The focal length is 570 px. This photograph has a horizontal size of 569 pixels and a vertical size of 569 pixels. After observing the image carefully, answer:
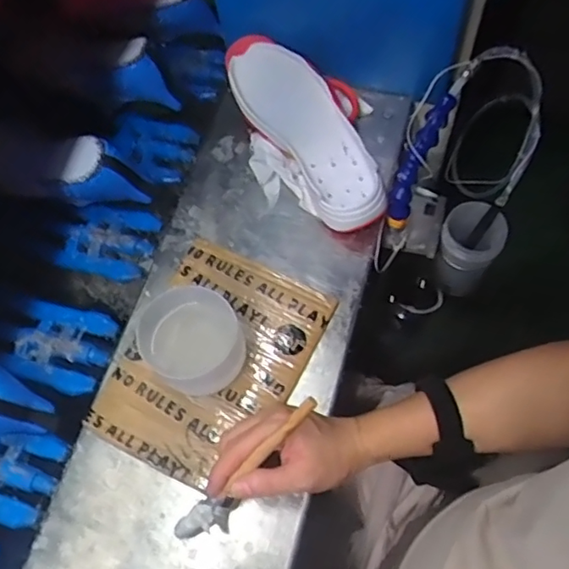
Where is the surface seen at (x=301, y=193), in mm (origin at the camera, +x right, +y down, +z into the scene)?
(19, -107, 666)

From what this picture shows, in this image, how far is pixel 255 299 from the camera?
614 millimetres

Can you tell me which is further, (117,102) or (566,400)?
(117,102)

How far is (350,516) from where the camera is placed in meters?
0.699

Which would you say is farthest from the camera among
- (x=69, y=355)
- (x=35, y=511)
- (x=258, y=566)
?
(x=69, y=355)

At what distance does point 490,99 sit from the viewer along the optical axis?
0.736 m

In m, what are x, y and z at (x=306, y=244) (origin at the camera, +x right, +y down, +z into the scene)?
(0.025, -0.046, 0.653)

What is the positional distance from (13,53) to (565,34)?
745mm

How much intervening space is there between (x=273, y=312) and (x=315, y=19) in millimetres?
393

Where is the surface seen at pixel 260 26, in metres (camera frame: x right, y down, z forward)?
(-0.036, -0.389, 0.858)

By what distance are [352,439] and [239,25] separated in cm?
66.7

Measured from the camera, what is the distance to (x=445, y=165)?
2.746 ft

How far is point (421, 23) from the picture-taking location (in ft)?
2.594

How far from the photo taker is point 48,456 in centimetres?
62.0

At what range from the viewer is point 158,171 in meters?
0.782

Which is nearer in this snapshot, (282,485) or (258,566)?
(282,485)

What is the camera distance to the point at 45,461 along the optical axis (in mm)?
619

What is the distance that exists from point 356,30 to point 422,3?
0.088 metres

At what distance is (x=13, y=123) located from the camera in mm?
771

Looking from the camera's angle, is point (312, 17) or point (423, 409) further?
point (312, 17)

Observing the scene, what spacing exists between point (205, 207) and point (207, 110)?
209mm

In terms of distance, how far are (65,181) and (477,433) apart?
51.9cm

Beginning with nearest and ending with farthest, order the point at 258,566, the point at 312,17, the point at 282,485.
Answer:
1. the point at 282,485
2. the point at 258,566
3. the point at 312,17
